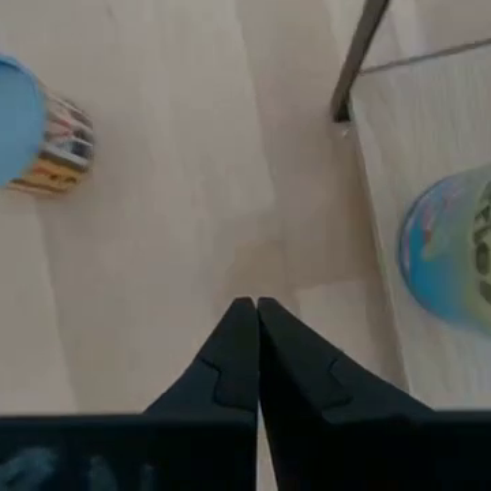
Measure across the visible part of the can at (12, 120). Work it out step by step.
Actual size ≈ 6.0 cm
Endpoints: (3, 187), (20, 65)
Size in pixels = √((20 - 3)² + (187 - 65)²) = 123 px
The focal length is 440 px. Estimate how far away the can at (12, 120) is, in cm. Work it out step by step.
Distance = focal length × actual size / size in pixels = 440 × 6.0 / 123 = 21.5 cm
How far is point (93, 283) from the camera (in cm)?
26.2
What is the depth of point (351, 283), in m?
0.238
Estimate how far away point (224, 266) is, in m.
0.250
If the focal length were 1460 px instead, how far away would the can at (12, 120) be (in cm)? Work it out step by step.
Distance = focal length × actual size / size in pixels = 1460 × 6.0 / 123 = 71.2 cm
